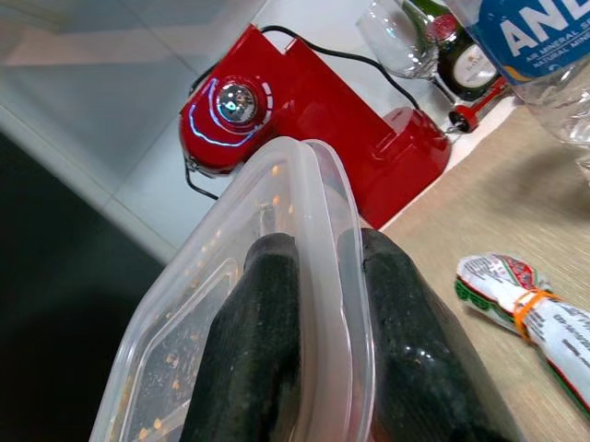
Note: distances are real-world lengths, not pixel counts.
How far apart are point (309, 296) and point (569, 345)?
0.415ft

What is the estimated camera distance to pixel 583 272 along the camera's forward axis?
0.186m

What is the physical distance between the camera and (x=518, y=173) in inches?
12.11

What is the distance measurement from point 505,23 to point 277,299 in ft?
0.465

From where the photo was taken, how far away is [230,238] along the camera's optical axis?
0.559 ft

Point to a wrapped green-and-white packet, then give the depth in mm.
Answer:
(530, 312), 165 mm

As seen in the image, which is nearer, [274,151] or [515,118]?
[274,151]

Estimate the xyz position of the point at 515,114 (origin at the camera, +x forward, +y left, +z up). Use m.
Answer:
(0.406, -0.245, 0.110)

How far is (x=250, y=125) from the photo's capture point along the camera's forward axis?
0.440 meters

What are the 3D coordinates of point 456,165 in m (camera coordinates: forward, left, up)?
(0.430, -0.190, 0.057)

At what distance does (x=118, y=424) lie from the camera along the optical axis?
0.197 metres

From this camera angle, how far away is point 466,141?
46.4 cm

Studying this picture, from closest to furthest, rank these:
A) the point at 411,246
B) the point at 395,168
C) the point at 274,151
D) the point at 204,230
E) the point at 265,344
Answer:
the point at 265,344 < the point at 274,151 < the point at 204,230 < the point at 411,246 < the point at 395,168

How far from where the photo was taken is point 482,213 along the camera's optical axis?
0.304 meters

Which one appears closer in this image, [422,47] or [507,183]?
[507,183]

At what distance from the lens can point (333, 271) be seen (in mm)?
74

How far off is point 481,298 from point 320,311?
0.160 metres

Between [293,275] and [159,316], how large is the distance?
0.163 meters
